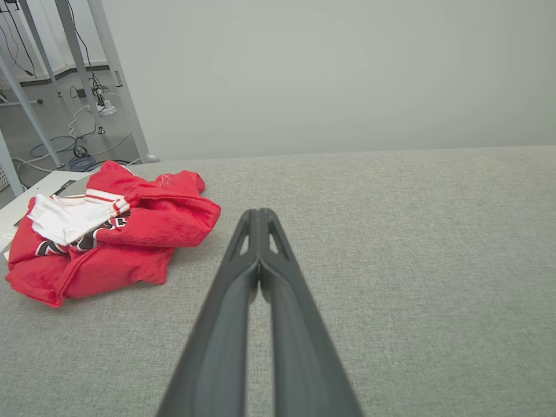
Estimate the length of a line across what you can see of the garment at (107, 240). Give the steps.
True size ≈ 20.9 cm
Endpoints: (27, 295), (200, 178)
Apparent size = sqrt((200 - 27)^2 + (295 - 178)^2) = 209 px
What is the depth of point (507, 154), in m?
0.419
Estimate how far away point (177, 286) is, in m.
0.265
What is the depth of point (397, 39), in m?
0.544
